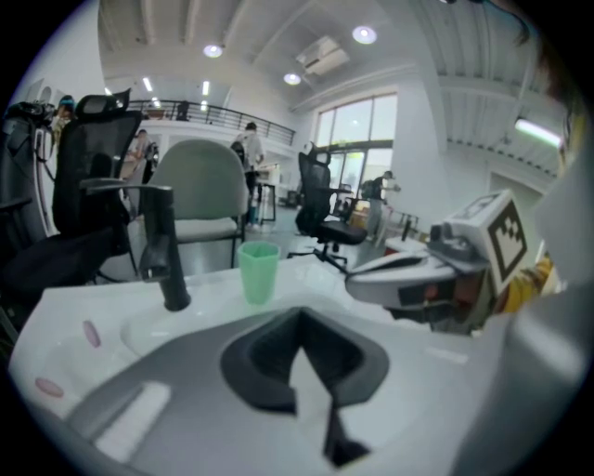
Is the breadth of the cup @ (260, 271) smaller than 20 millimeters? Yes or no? no
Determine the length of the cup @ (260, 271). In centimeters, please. roughly 11.0 centimeters
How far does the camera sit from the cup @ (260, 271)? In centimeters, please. roughly 19.7 centimeters
